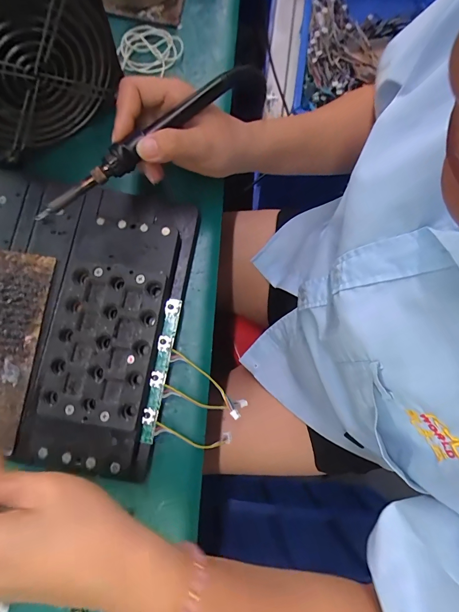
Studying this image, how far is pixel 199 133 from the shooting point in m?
0.266

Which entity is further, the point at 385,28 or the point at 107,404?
the point at 385,28

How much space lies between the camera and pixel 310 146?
0.338 metres

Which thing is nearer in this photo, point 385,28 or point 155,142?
point 155,142

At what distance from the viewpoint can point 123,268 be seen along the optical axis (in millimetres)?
282

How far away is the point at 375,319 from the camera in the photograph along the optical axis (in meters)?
0.248

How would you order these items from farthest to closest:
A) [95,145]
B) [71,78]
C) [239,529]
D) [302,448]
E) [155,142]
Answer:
1. [239,529]
2. [302,448]
3. [95,145]
4. [71,78]
5. [155,142]

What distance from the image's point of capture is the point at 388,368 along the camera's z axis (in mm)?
230

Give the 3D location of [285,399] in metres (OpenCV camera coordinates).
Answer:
(0.075, 0.126, 0.454)

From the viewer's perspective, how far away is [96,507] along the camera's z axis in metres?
0.198

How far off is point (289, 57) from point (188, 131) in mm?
473

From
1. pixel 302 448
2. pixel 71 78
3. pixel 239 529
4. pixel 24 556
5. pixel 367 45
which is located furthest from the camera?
pixel 239 529

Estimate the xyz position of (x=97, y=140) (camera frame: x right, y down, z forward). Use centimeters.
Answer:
(-13.0, -16.3, 33.0)

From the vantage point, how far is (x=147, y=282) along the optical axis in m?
0.280

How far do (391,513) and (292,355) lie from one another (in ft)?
0.718

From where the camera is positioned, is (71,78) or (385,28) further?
(385,28)

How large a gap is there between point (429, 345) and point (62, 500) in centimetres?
24.0

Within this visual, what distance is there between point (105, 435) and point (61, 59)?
28.7cm

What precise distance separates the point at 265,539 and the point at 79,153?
725mm

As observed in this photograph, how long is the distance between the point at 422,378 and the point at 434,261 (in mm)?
77

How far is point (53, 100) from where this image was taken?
0.284 m

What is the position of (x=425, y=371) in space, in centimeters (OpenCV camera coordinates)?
(12.1, 4.1, 20.8)

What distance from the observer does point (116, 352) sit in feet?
0.895
